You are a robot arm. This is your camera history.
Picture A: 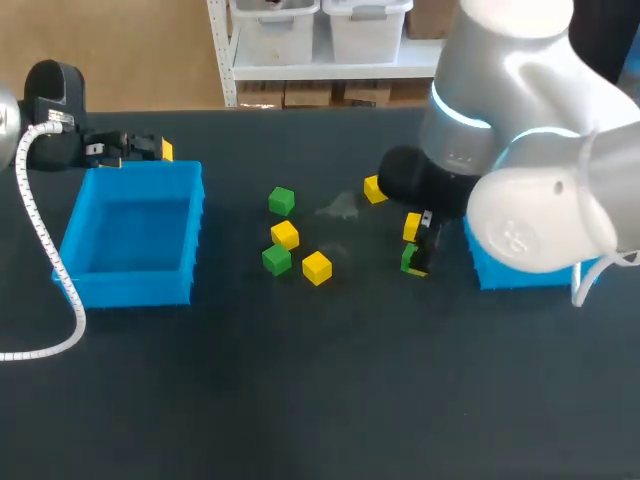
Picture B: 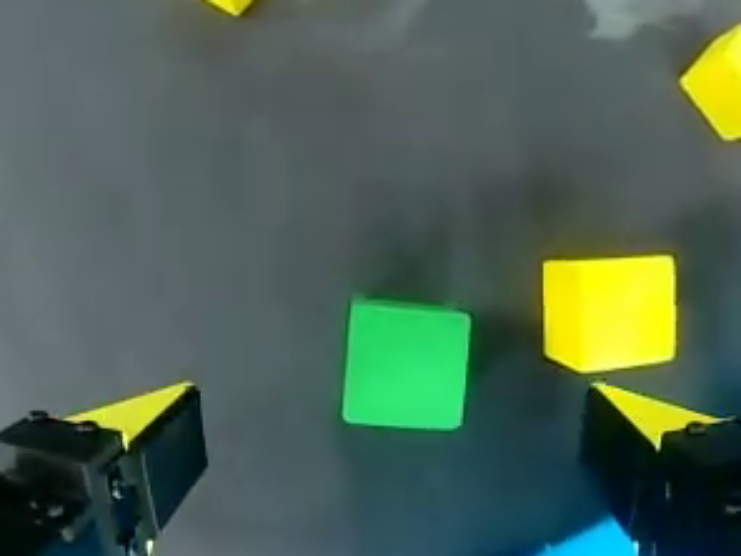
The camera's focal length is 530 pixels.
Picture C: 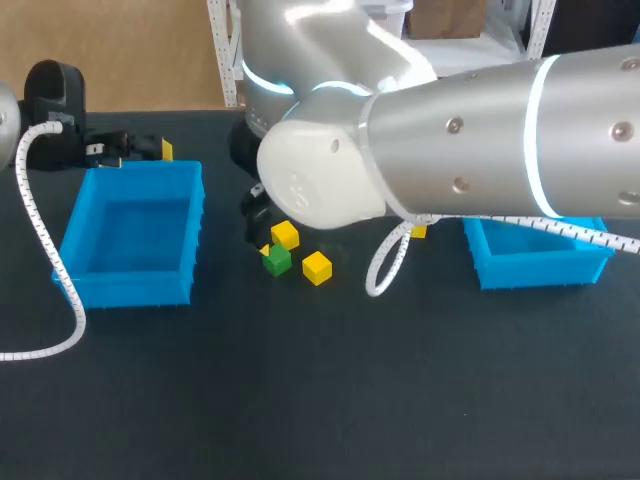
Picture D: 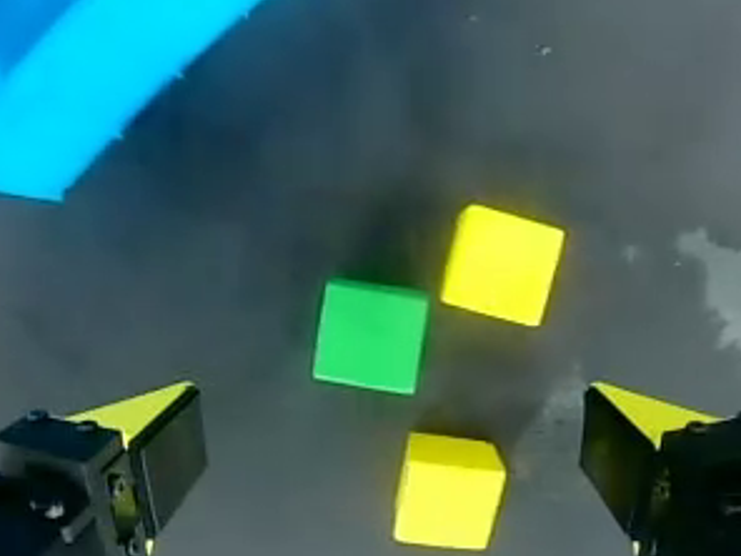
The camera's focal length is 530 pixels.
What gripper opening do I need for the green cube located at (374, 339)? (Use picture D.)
31 mm

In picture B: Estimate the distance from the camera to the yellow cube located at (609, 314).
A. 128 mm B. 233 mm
A. 128 mm

